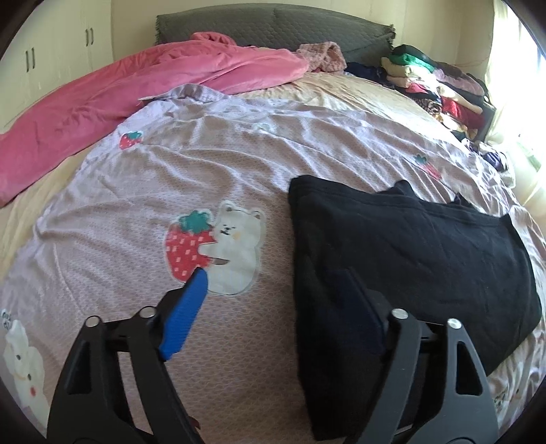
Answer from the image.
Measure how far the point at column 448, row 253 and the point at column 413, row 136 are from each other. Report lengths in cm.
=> roughly 35.6 cm
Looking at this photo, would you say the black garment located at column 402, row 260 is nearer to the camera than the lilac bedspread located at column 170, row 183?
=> yep
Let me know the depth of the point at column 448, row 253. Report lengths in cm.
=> About 16.0 cm.
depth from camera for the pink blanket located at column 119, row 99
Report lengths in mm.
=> I'd say 392 mm.
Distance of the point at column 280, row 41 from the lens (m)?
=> It's roughly 1.289 m from the lens.
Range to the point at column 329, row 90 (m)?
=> 0.724 m or so.
